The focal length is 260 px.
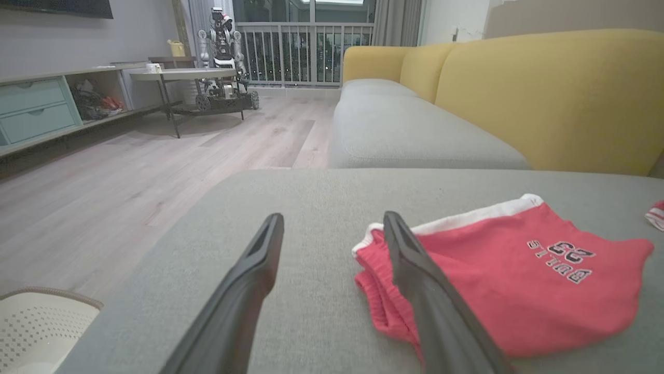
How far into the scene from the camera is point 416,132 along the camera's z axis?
2.615ft

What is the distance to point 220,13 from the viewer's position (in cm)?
258.8

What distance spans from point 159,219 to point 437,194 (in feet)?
3.475

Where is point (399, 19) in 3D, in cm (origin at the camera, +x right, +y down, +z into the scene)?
(95.3, -220.0, 345.8)

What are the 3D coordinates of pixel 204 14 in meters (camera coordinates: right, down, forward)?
(-1.749, -2.303, 3.466)

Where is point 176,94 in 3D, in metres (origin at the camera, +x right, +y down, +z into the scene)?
(-1.868, -1.036, 3.069)

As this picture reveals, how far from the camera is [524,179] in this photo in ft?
1.496

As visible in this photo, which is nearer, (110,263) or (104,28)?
(110,263)

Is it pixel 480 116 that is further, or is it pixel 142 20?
pixel 142 20

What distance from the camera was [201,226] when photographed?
13.97 inches

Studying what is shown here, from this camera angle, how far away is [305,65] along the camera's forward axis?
4007 mm

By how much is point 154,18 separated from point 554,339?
384.8 centimetres

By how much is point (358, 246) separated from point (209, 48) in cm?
314.0

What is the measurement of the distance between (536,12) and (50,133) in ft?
9.304

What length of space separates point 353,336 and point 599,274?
0.241 metres

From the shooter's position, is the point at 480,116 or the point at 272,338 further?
the point at 480,116

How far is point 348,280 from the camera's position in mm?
258

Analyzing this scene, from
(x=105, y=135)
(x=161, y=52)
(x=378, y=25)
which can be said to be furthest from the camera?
(x=378, y=25)

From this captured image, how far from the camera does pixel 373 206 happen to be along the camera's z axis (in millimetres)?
372

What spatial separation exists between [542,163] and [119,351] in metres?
0.955

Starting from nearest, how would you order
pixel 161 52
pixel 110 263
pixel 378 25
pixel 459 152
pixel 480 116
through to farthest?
pixel 459 152
pixel 110 263
pixel 480 116
pixel 161 52
pixel 378 25

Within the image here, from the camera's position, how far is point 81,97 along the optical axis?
76.49 inches

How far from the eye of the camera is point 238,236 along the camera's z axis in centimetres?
32.7
